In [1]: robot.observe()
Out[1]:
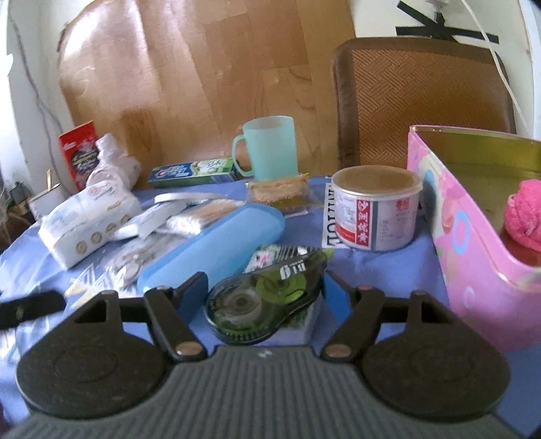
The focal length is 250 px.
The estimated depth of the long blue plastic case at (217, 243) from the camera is twenty-one centimetres.
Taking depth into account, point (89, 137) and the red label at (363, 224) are fifty-five centimetres apart.
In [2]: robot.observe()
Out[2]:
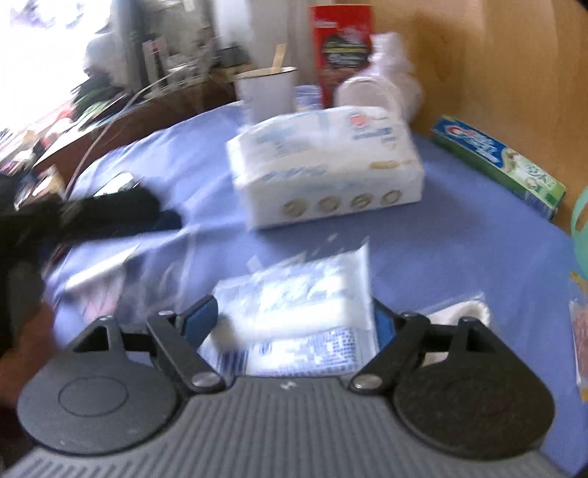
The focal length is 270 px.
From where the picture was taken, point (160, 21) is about fifty-two centimetres away.
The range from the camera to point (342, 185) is twenty centimetres.
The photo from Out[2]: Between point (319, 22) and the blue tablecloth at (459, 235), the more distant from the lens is point (319, 22).
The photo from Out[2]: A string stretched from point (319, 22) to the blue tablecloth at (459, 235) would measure thirty-three centimetres.
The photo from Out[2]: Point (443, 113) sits thirty-five centimetres from the camera.
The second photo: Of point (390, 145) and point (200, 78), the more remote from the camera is point (200, 78).
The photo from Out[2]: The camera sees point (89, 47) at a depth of fifty-four centimetres.
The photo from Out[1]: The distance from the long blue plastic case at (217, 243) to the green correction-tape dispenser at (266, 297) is ten centimetres.
